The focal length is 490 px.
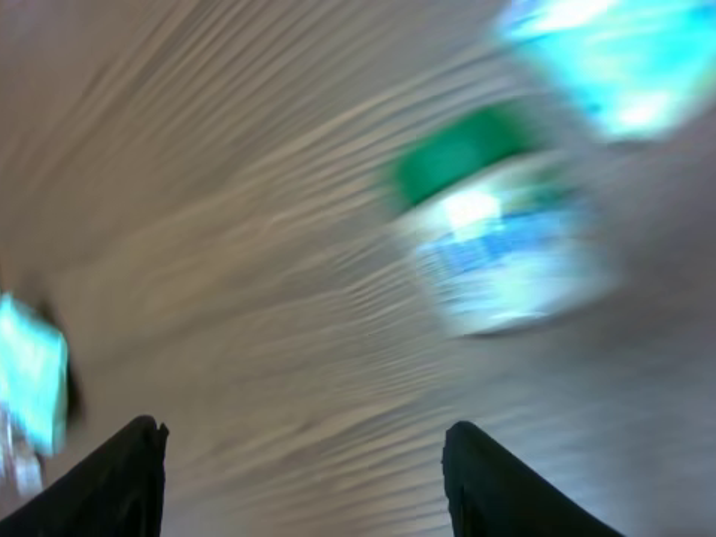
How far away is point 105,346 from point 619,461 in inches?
13.79

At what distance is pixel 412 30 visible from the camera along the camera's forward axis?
0.817 feet

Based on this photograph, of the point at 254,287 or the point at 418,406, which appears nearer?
the point at 418,406

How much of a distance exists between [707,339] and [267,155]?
0.24 metres

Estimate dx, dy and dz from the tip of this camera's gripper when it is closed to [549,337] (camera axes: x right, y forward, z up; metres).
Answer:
(0.102, 0.152, 0.000)

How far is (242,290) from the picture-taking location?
0.31 metres

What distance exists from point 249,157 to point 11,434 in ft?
1.13

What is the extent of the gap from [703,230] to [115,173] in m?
0.35

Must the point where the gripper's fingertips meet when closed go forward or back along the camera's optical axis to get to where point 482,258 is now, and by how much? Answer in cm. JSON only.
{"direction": "forward", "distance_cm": 15.8}

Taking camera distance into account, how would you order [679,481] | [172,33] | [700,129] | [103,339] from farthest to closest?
[103,339] > [172,33] > [679,481] > [700,129]

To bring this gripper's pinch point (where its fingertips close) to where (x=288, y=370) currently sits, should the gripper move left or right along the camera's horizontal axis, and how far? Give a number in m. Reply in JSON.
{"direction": "left", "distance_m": 0.036}

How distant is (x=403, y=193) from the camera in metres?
0.26

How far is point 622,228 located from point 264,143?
0.20 metres

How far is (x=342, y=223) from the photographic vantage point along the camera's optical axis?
0.28m

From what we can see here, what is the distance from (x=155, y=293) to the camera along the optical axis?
33.9 centimetres

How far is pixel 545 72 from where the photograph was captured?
230 millimetres

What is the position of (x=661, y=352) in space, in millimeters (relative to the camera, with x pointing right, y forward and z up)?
(136, 230, -38)

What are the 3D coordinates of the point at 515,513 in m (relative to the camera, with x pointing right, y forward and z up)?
(0.021, 0.068, -0.034)

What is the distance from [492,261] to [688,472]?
5.03 inches

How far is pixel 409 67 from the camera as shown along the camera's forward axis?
252 millimetres

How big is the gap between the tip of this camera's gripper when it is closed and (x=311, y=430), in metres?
0.22

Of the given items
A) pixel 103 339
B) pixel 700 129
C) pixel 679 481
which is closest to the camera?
pixel 700 129

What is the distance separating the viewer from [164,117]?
0.31 meters

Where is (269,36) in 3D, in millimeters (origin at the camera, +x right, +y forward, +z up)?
(-52, 278, 136)

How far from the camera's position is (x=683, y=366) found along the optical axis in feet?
0.75

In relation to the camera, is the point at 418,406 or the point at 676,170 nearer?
the point at 676,170

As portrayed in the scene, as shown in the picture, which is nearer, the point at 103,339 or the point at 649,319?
the point at 649,319
